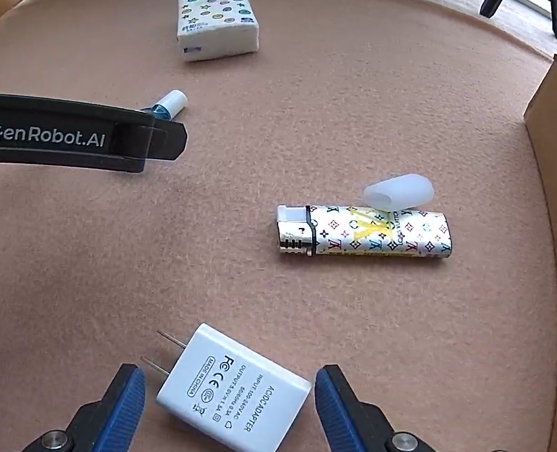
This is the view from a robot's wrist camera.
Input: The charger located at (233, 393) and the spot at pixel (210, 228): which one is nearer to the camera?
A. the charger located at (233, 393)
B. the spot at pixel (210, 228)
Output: A.
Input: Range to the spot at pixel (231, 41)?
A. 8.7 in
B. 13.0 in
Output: A.
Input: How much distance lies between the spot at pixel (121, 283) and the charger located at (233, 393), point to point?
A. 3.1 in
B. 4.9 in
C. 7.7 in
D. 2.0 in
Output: A.
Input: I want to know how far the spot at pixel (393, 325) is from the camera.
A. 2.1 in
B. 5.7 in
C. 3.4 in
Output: B.
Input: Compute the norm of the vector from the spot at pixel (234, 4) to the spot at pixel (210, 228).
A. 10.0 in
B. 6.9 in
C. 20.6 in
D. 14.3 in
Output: B.
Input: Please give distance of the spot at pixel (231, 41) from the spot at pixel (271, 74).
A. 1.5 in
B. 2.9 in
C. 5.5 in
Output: A.
